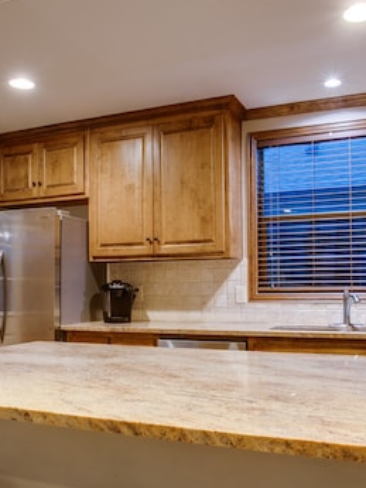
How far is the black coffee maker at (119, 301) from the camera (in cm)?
365.0
